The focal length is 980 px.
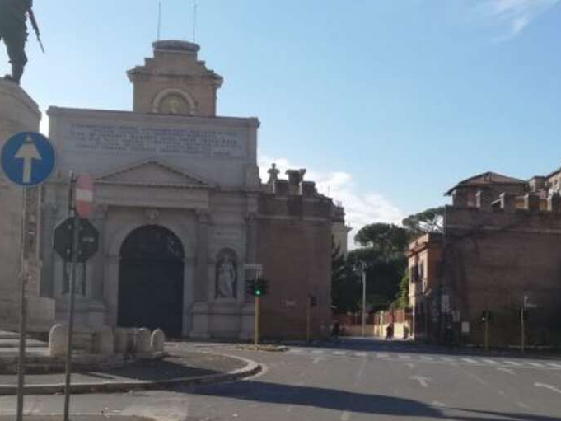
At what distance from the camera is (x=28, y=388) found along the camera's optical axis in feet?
63.3

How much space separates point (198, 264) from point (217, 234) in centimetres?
234

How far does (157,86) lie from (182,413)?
2352 inches

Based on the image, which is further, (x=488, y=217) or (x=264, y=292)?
(x=488, y=217)

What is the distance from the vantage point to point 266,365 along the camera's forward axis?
32.5 metres

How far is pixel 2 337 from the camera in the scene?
2512cm

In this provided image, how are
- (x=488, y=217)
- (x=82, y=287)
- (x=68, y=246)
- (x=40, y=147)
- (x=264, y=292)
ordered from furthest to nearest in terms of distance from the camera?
(x=488, y=217) → (x=82, y=287) → (x=264, y=292) → (x=68, y=246) → (x=40, y=147)

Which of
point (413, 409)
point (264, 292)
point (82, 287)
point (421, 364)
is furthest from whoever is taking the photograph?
point (82, 287)

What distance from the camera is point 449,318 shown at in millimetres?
72862

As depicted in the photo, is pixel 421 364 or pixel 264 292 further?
pixel 264 292

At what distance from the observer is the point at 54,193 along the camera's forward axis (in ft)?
207

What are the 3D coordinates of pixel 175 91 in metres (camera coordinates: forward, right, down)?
(73.66, -7.68, -8.74)

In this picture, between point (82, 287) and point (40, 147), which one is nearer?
point (40, 147)

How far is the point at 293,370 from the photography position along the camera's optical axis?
1204 inches

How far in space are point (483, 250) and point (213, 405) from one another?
185 ft

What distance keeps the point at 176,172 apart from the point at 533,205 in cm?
2860

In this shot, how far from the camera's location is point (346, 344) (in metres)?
63.2

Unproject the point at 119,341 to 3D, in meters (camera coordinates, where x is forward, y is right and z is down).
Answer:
(27.73, -4.53, 3.69)

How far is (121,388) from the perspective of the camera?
20928 millimetres

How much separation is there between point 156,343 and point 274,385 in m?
7.10

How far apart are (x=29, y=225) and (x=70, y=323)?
53.6 feet

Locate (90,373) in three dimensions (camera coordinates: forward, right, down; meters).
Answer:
(23.28, -4.48, 3.86)

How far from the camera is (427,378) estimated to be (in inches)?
1100
